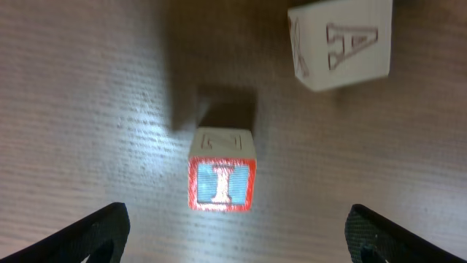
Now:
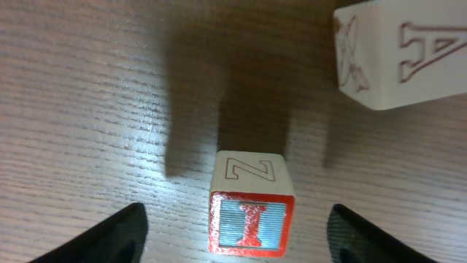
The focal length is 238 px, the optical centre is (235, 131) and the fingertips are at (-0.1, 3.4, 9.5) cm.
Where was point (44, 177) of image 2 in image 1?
[47, 153]
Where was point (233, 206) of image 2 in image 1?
[207, 169]
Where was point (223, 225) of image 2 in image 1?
[200, 185]
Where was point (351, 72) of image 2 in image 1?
[299, 61]
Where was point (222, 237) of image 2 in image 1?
[199, 195]
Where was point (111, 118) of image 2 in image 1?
[104, 101]
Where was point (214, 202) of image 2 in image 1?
[193, 167]
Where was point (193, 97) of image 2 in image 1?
[177, 83]
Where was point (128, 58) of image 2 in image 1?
[119, 49]
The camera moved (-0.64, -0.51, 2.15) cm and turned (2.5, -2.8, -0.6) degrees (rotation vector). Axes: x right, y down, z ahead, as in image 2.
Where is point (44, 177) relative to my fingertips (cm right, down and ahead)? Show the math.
Match in image 1: (47, 153)
Lens distortion: small
Corrected for the turn = (47, 153) rotated by (-2.5, 2.8, 0.6) degrees = (64, 161)
Parallax in x = 64 − 44 = 20 px
Pixels from centre = 64 − 235 = -171 px
Depth = (focal length × move right − pixels from centre × move ahead) / parallax = (238 × (-0.64) − (-171) × 2.15) / 20 = (-152.32 − (-367.65)) / 20 = 215.33 / 20 = 10.8 cm
Right of the camera = (x − centre x) × depth / focal length = (44 − 235) × 10.8 / 238 = -8.7 cm
Down from the camera = (y − centre y) × depth / focal length = (177 − 131) × 10.8 / 238 = 2.1 cm
From the fingertips = (right, down, depth) − fingertips = (-8.7, 2.1, 10.8) − (-0.1, 3.4, 9.5) = (-8.6, -1.3, 1.3) cm
Between the fingers? no
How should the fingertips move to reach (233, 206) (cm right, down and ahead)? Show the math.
Match in image 1: (207, 169)
Lens distortion: small
Corrected for the turn = (207, 169) rotated by (-2.5, 2.8, 0.6) degrees = (218, 179)
Parallax in y = 179 − 206 = -27 px
Pixels from centre = 179 − 131 = 48 px
Depth = (focal length × move down − pixels from centre × move ahead) / parallax = (238 × (-0.51) − 48 × 2.15) / (-27) = (-121.38 − 103.2) / (-27) = -224.58 / (-27) = 8.3 cm
Right of the camera = (x − centre x) × depth / focal length = (233 − 235) × 8.3 / 238 = -0.1 cm
Down from the camera = (y − centre y) × depth / focal length = (206 − 131) × 8.3 / 238 = 2.6 cm
From the fingertips = (right, down, depth) − fingertips = (-0.1, 2.6, 8.3) − (-0.1, 3.4, 9.5) = (0.0, -0.8, -1.2) cm
Between the fingers? maybe
